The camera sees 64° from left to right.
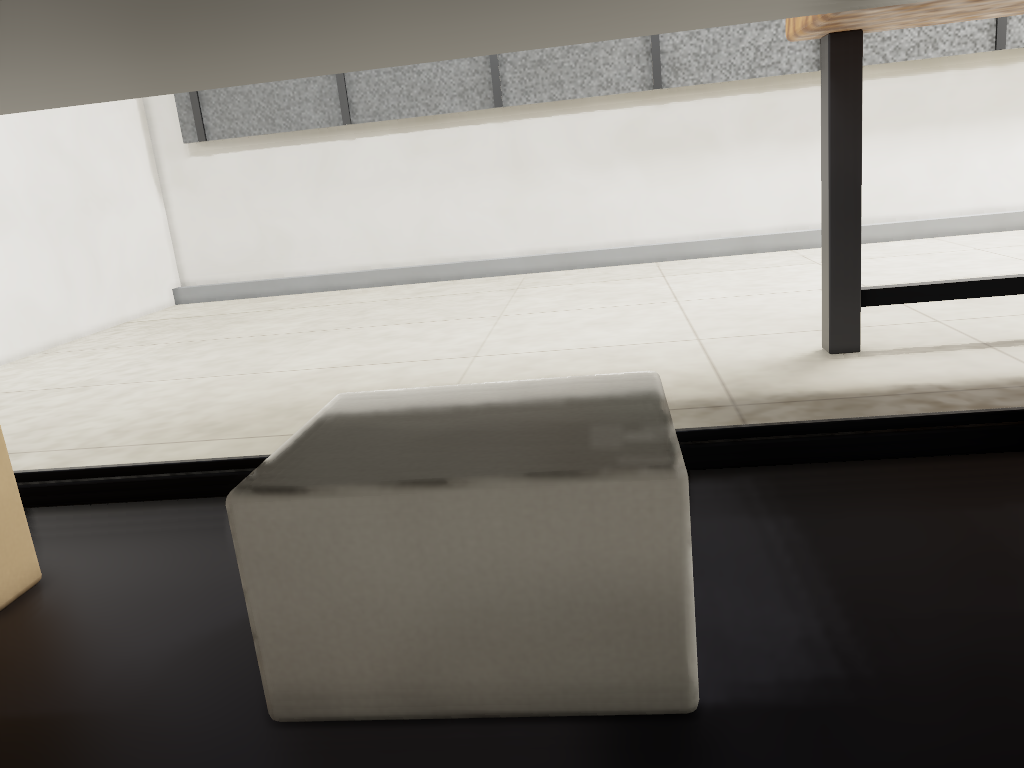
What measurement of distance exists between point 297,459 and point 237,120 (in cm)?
354.9

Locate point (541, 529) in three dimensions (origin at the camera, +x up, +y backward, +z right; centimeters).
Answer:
(-10.3, -58.1, 2.1)

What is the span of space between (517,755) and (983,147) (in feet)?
12.603

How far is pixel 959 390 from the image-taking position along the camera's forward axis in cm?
153.3

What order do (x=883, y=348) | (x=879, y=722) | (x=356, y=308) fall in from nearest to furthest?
(x=879, y=722), (x=883, y=348), (x=356, y=308)

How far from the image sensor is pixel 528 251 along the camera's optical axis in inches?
153.03

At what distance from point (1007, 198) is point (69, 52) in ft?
12.860

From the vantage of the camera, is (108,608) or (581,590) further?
(108,608)

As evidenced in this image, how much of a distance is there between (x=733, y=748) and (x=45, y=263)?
328.7 cm

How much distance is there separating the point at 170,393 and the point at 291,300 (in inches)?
64.61

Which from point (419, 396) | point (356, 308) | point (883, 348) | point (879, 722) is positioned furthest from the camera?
point (356, 308)

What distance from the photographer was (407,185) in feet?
12.672

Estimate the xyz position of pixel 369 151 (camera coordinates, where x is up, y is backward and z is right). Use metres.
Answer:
(1.092, -3.838, -0.669)

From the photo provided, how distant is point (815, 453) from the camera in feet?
3.459

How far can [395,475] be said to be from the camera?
1.976ft

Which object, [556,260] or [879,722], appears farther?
[556,260]

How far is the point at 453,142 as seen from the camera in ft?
12.430

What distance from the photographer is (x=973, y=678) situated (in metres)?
0.622

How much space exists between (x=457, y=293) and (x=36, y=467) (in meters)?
2.003

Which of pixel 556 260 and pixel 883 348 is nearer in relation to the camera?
pixel 883 348

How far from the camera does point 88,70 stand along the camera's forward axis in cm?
79.6

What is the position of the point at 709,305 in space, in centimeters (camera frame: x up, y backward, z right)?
(25.0, -260.5, 62.9)

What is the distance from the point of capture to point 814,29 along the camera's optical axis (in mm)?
1625
